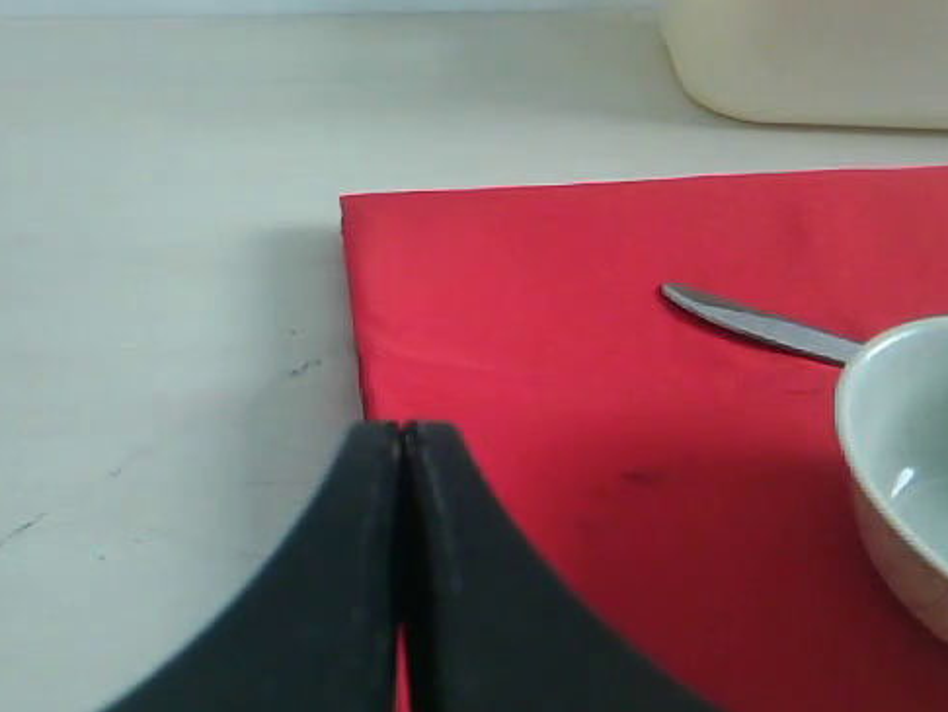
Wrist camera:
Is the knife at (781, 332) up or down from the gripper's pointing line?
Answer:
down
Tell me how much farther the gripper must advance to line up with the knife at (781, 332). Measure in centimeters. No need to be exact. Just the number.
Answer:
23
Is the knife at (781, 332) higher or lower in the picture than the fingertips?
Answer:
higher
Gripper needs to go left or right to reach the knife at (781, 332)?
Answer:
right
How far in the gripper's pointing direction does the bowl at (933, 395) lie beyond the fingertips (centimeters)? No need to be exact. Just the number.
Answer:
17
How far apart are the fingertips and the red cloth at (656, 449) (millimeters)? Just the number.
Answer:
225
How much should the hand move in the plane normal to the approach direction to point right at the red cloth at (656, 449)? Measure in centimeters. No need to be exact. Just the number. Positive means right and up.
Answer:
[9, -11]
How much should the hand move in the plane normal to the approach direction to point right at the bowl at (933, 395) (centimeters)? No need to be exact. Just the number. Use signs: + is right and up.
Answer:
[17, -8]
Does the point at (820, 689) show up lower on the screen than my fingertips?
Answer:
yes
